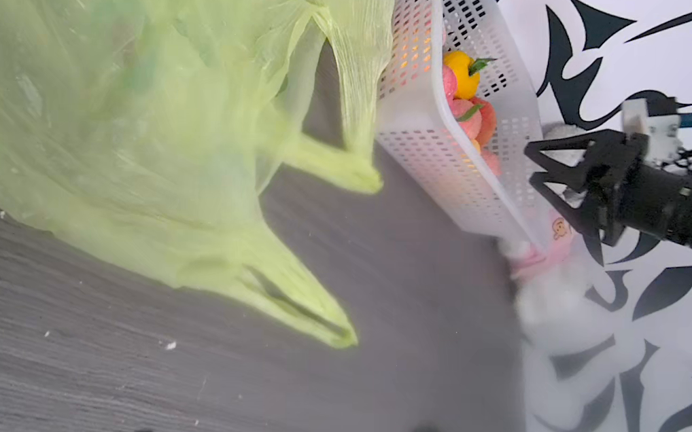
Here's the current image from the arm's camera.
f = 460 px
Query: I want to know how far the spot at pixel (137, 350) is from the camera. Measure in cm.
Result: 24.1
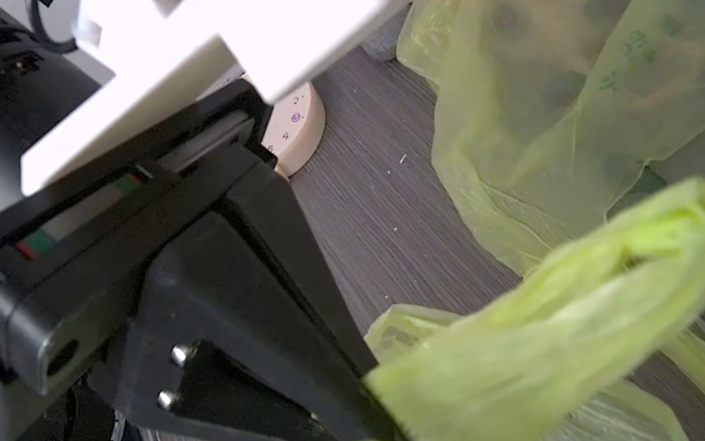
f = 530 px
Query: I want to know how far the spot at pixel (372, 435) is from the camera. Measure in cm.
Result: 12.0
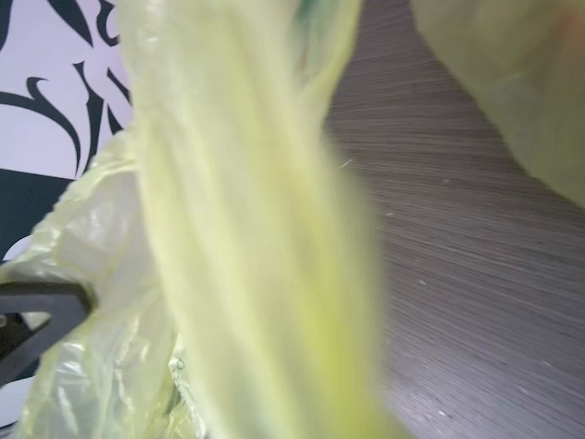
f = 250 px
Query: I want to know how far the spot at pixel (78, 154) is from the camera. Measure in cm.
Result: 45.1
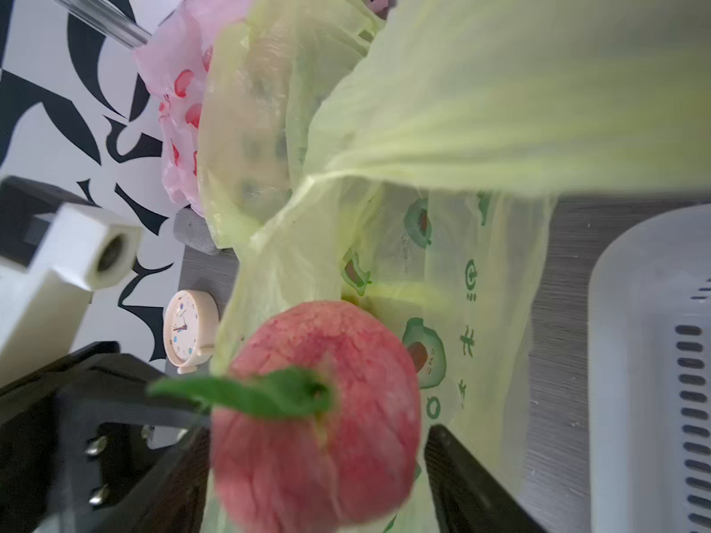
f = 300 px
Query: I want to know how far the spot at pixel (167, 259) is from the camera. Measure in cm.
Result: 62.0
